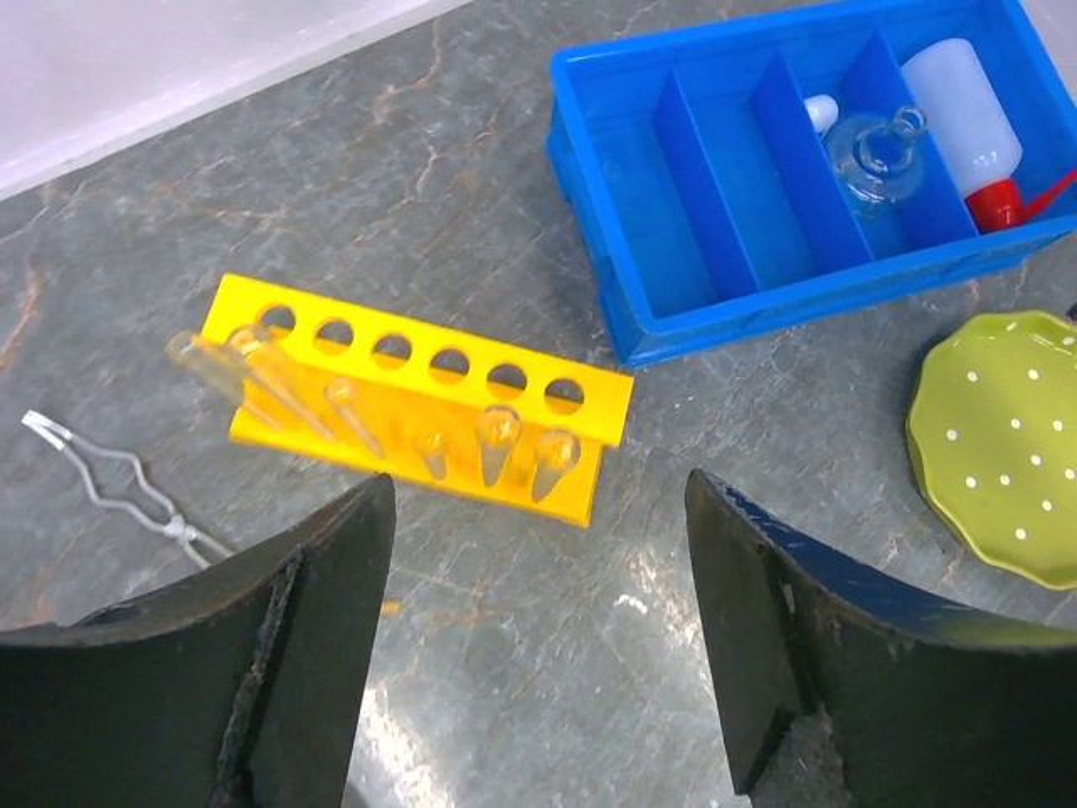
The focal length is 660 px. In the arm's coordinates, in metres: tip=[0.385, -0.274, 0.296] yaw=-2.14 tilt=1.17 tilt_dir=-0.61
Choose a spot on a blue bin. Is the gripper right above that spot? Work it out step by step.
Blue bin: at (724, 234)
Going straight down, the gripper lands at: (508, 562)
Error right in the image ≈ 0.139 m
Error up in the image ≈ 0.209 m
Image right, in the arm's axes = (cos(yaw), sin(yaw)) = (cos(-2.14), sin(-2.14)) = (-0.539, -0.842)
Image up, in the arm's axes = (-sin(yaw), cos(yaw)) = (0.842, -0.539)
Move = error right × image right + error up × image up = 0.139 × (-0.539, -0.842) + 0.209 × (0.842, -0.539) = (0.101, -0.230) m
Goal = tip + move = (0.385, -0.274) + (0.101, -0.230) = (0.486, -0.504) m
Distance to move = √(0.101² + (-0.230)²) = 0.251 m
Lined up (within 0.02 m)? 0.251 ≥ 0.02, so no
